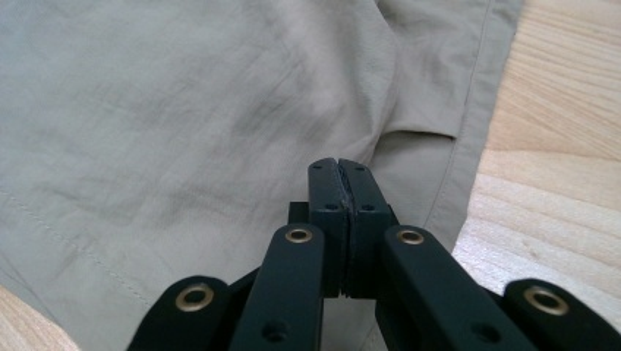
From the camera, how far is the shorts at (x=182, y=132)? Round it.
Answer: About 5 inches.
Depth reading at the point at (x=519, y=185)? Round it.
Answer: About 5 inches.
How much is the distance from the shorts at (x=182, y=132) to the point at (x=519, y=185)? Round it.
Answer: About 5 inches.
Now find how far the point at (x=135, y=304) is from the point at (x=300, y=122). Round it.
Answer: About 3 inches.
quick q: the point at (x=132, y=79) under 4 inches from the cam? Write 1 for yes and 0 for no.
Answer: 0
Which lies at the greater depth: the point at (x=517, y=117) or the point at (x=135, y=304)?
Answer: The point at (x=517, y=117).
What depth would a depth sensor at the camera report for the point at (x=300, y=122)? Round it.
Answer: About 5 inches.
